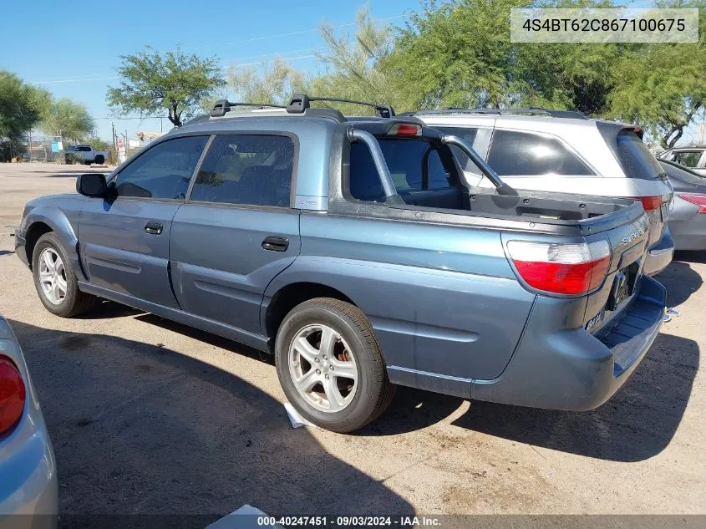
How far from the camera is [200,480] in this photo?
3.03 meters

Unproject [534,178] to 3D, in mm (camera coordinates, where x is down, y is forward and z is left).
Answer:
(-830, 5836, -1749)

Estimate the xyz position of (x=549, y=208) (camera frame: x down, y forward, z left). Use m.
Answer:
(-0.40, 4.33, -1.41)

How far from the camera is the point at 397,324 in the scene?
124 inches

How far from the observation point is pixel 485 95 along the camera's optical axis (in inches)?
729

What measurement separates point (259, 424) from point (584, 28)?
1988 centimetres

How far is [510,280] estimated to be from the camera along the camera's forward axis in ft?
9.23

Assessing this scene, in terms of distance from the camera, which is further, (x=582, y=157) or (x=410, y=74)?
(x=410, y=74)

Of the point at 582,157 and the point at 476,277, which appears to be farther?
the point at 582,157

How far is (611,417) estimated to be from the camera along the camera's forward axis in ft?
12.7

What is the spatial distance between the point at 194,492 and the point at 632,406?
9.38 ft

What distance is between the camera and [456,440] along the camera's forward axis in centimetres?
355

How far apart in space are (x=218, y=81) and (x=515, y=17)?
22.1m

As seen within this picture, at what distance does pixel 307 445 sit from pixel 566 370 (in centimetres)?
149

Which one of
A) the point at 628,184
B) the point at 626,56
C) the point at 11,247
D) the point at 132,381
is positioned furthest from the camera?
the point at 626,56

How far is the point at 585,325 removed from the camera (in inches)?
116

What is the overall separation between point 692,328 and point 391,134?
3.77m

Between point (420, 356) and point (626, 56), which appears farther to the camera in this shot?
point (626, 56)

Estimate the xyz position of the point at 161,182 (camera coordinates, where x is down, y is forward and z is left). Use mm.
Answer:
(-621, 4586, 1451)

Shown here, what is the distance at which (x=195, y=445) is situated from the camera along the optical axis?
3.37 meters

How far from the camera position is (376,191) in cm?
367

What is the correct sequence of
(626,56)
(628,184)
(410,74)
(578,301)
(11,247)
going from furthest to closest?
(626,56) → (410,74) → (11,247) → (628,184) → (578,301)

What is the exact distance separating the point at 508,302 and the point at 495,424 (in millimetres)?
1268
